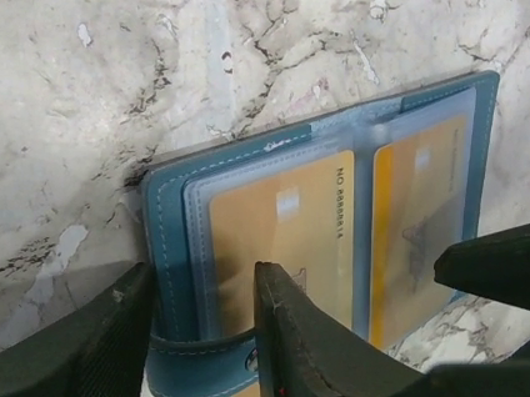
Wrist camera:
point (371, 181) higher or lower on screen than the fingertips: Higher.
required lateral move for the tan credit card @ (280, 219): Right.
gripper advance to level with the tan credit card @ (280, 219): 0.7 inches.
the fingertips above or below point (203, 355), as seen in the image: Above.
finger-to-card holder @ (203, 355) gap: 0.9 inches.
